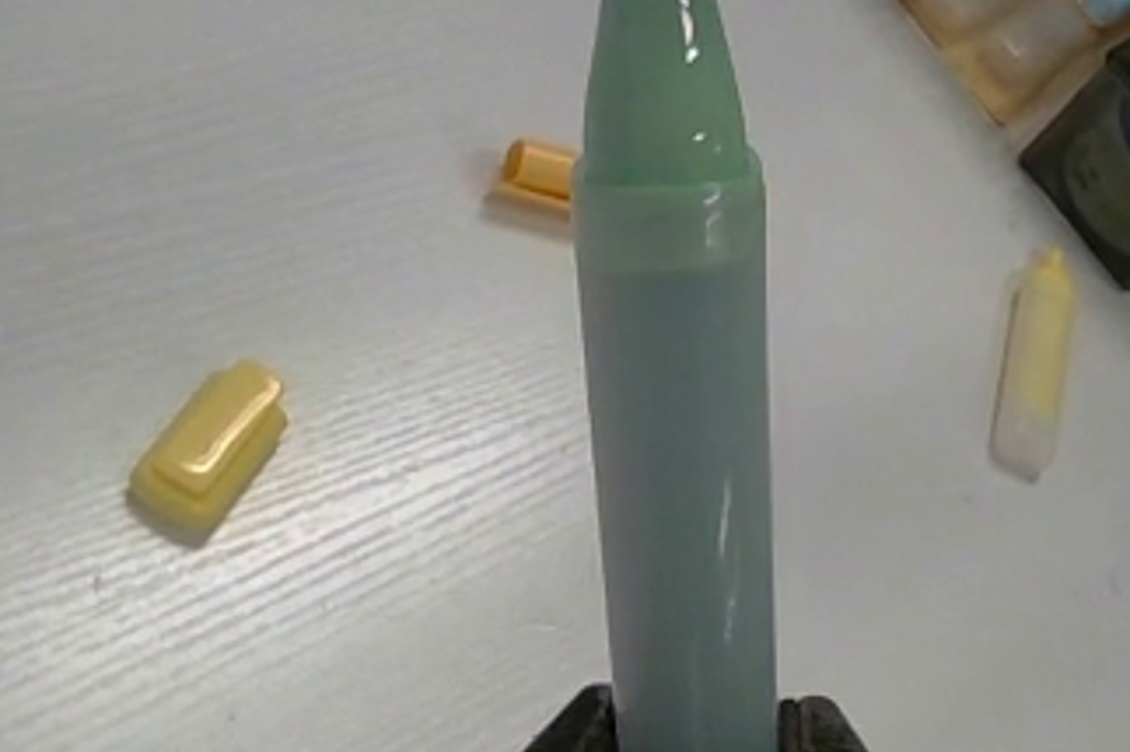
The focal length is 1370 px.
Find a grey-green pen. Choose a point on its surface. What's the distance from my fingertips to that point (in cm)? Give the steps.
Where the fingertips would meet: pixel (708, 718), depth ≈ 14.9 cm
Grey-green pen: pixel (669, 201), depth ≈ 9.2 cm
Ahead = object depth - fingertip depth = 9.2 - 14.9 = -5.7 cm
Right of the fingertips ≈ 0.0 cm
Down from the fingertips ≈ -4.1 cm
Straight-line distance = sqrt(ahead^2 + right^2 + down^2) = sqrt((-5.7)^2 + 0.0^2 + (-4.1)^2) = 7.0 cm
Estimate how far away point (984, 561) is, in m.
0.469
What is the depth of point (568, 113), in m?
0.454
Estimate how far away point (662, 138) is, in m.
0.091
